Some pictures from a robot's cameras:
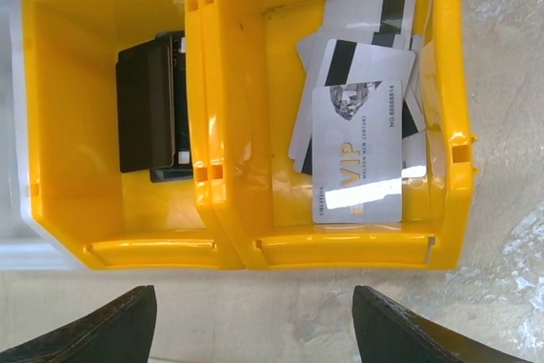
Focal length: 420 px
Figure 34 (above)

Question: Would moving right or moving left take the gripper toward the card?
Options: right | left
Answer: right

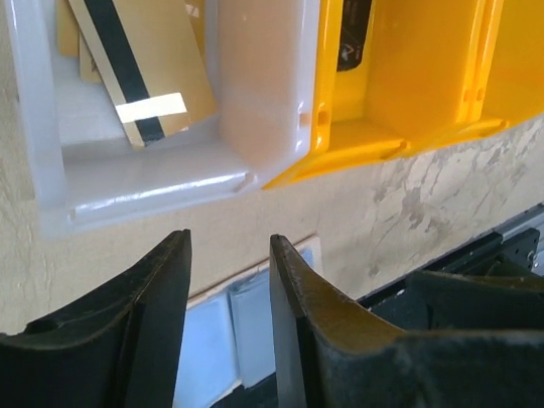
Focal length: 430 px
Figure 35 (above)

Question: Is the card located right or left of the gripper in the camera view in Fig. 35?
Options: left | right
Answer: left

